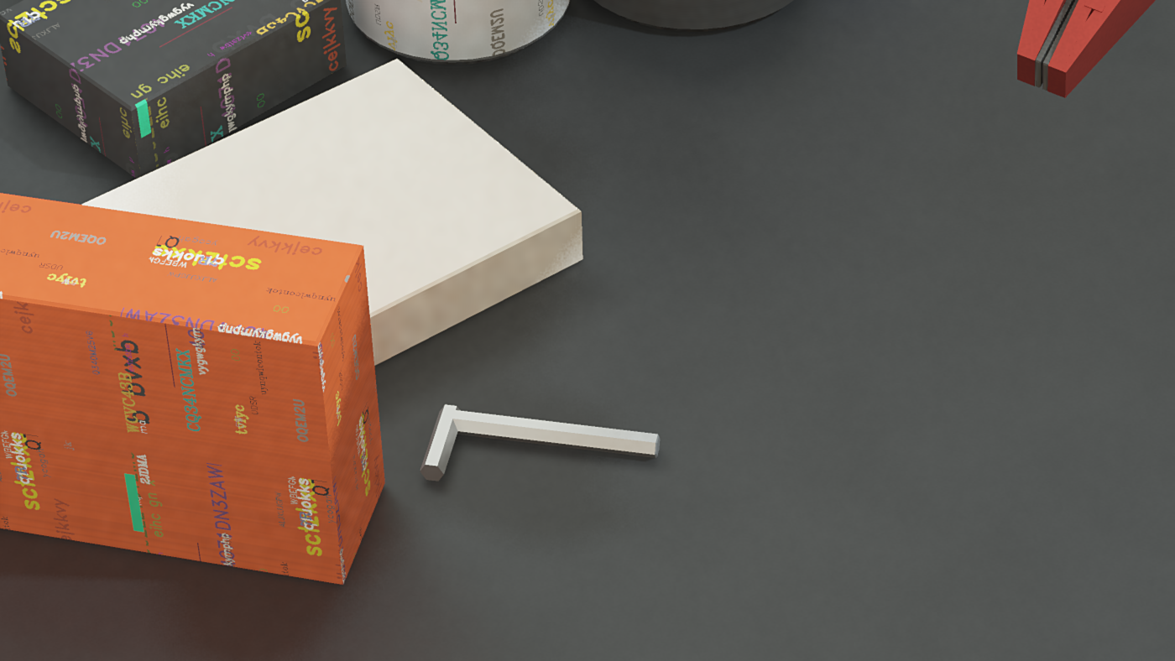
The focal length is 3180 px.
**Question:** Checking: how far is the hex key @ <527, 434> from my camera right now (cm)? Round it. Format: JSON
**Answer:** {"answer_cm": 89}

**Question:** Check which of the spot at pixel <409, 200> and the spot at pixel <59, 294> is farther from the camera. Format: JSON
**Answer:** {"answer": "spot at pixel <409, 200>"}

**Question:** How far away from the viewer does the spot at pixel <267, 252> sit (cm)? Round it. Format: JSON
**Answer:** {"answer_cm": 82}

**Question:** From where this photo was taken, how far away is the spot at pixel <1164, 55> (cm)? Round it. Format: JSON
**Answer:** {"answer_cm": 102}

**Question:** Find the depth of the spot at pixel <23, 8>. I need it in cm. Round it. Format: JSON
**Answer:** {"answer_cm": 100}

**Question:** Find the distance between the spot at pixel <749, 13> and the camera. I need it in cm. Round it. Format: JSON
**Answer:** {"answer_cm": 103}

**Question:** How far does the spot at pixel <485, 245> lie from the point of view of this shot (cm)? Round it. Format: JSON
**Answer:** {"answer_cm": 93}

